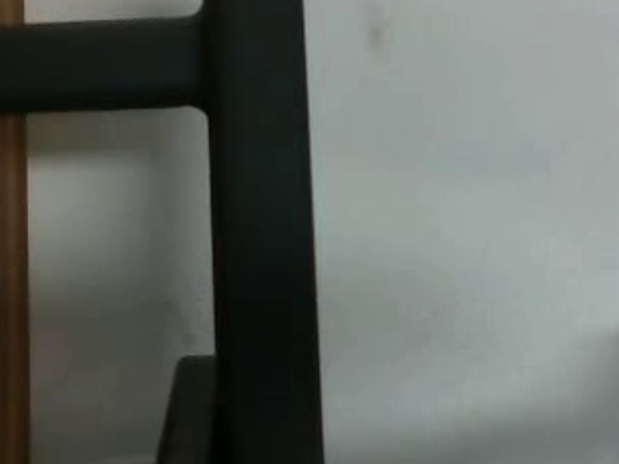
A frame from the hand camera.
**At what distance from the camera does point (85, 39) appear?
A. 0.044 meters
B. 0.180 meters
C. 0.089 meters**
B

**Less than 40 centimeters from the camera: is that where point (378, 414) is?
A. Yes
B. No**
A

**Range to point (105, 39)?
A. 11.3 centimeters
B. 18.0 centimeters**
B

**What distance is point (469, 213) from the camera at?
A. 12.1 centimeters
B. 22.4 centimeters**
B

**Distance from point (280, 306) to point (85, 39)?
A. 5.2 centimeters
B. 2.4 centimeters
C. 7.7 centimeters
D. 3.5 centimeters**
A

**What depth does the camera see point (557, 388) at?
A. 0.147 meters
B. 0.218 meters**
B

